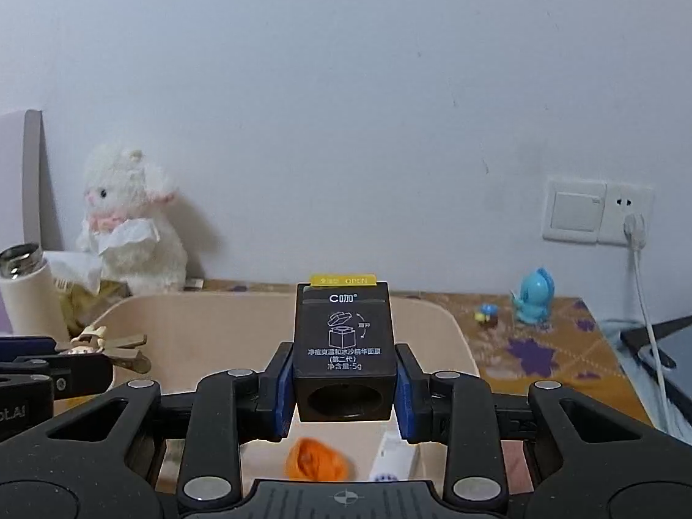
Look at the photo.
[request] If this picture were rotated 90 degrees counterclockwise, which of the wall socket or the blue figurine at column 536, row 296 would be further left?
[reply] The wall socket.
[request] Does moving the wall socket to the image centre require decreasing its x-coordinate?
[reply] Yes.
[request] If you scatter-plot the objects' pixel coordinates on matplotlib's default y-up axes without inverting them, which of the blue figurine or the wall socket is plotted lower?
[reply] The wall socket.
